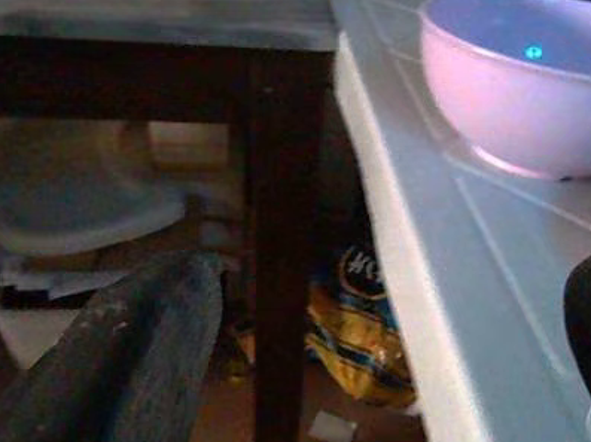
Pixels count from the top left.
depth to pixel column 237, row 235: 35.9 inches.
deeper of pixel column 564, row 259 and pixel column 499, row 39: Pixel column 499, row 39.
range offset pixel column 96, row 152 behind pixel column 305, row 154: 18.7 inches.
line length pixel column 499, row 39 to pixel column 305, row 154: 8.7 inches.
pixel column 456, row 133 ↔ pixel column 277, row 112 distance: 8.0 inches.
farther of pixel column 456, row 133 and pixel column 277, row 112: Pixel column 277, row 112.
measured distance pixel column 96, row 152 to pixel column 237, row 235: 10.8 inches.
